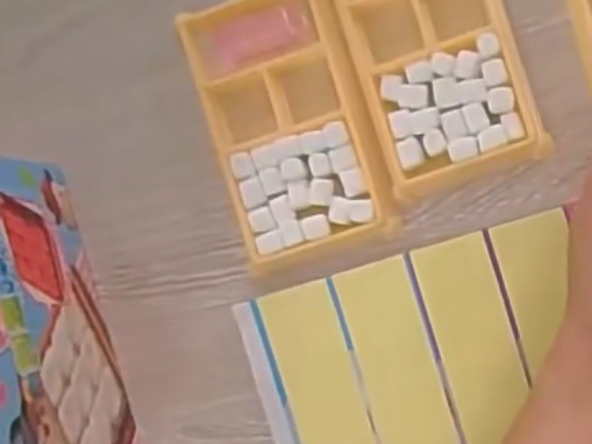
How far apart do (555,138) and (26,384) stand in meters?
0.261

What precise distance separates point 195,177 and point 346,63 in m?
0.100

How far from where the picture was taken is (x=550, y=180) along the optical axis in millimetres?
393

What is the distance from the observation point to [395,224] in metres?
0.411

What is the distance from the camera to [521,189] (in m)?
0.397

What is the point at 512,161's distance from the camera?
394mm

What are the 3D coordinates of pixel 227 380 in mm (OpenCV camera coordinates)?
(-34, 80, 432)

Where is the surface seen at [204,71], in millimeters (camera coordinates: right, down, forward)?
(-44, -76, 442)

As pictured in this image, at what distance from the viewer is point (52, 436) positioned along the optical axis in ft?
1.237

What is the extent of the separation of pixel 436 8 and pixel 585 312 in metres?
0.178

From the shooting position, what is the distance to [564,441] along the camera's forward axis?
30.1 cm

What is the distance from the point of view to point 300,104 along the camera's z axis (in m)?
0.425

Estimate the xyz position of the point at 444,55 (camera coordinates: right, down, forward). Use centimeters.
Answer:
(7.1, -8.0, 40.2)

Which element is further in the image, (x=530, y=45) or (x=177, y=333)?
(x=177, y=333)

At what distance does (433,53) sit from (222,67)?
0.108m

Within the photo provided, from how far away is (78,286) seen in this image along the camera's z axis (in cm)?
44.1

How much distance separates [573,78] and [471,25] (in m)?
0.055

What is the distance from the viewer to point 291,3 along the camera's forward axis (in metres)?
0.440
